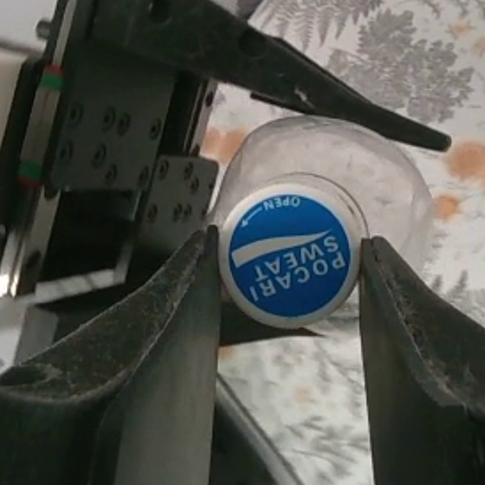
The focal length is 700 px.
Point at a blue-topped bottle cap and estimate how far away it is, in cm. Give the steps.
Location: (291, 239)
Edges: (220, 252), (358, 252)
Size in the image = 358 - 220 = 138 px
Real size ≈ 2.7 cm
Depth = focal length × real size / size in the image = 700 × 2.7 / 138 = 13.7 cm
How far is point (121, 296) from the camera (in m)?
0.193
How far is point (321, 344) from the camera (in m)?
0.087
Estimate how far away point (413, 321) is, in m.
0.096
